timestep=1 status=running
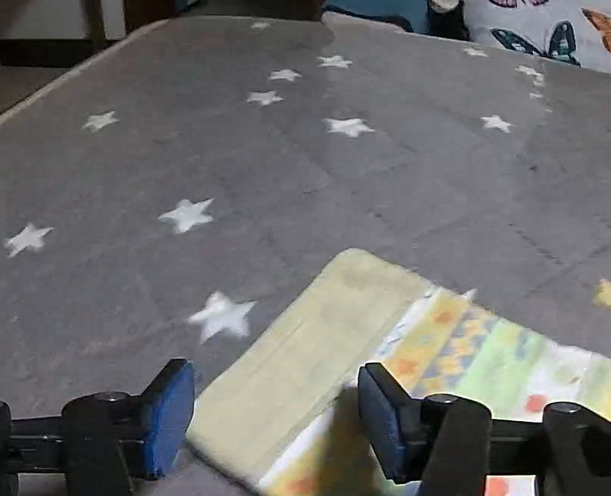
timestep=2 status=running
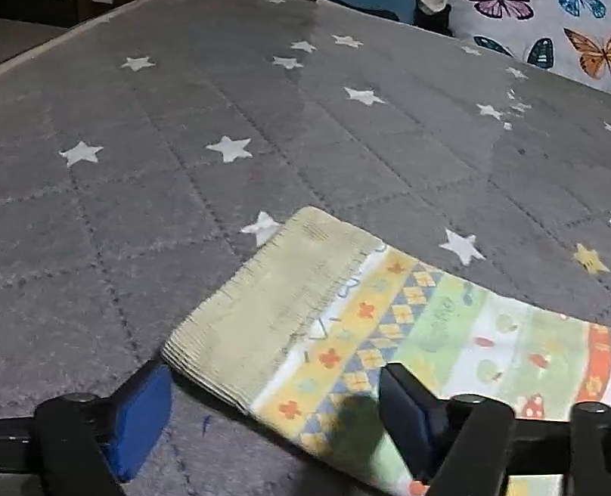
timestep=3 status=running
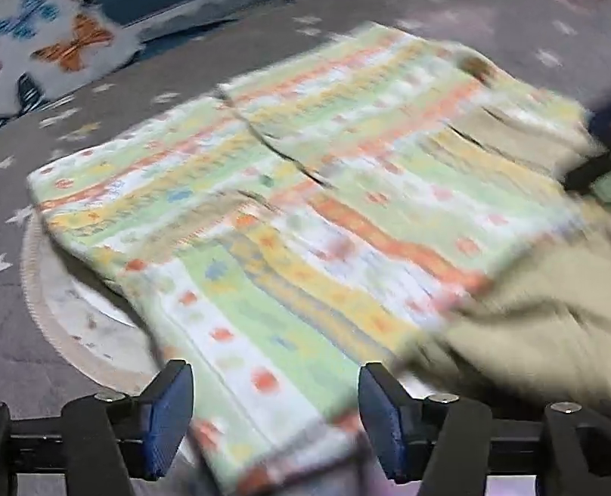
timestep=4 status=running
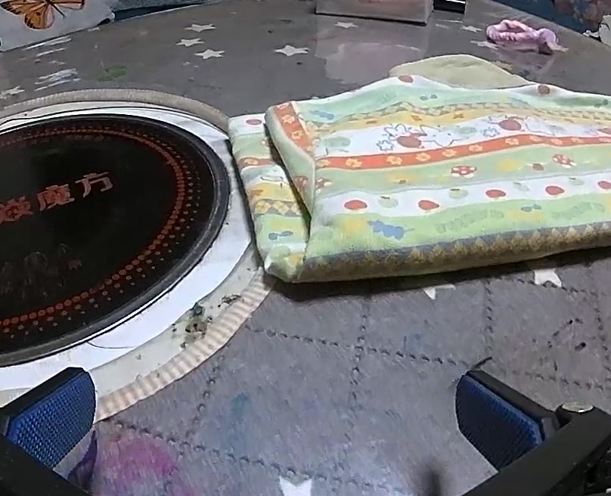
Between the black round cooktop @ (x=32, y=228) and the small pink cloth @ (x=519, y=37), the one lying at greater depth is the small pink cloth.
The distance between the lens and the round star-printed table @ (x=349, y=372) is 20.1 cm.
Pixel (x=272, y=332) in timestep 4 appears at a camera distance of 21.6 cm.
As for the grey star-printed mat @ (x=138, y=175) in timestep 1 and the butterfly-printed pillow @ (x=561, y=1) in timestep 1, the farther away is the butterfly-printed pillow.
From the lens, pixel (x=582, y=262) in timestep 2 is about 26.6 cm away.
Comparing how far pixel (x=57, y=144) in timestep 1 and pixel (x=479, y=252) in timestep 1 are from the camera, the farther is pixel (x=57, y=144) in timestep 1.
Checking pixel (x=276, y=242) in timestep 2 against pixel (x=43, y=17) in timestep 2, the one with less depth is pixel (x=276, y=242) in timestep 2.
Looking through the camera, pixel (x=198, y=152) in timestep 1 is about 31.0 cm away.
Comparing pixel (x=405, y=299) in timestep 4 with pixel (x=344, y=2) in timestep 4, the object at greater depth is pixel (x=344, y=2) in timestep 4.
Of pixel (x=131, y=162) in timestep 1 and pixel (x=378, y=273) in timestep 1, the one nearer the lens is pixel (x=378, y=273) in timestep 1.
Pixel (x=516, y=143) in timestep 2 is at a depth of 36.3 cm.
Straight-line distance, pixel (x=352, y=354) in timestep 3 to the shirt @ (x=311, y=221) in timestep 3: 8.6 cm.
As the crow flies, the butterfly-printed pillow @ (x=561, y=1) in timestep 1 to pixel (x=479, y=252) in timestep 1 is 131.9 cm.
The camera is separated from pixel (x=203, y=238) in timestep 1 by 24.6 cm.
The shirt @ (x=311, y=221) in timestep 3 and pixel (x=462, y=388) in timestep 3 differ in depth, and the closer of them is pixel (x=462, y=388) in timestep 3.
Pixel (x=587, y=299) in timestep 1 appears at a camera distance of 22.0 cm.
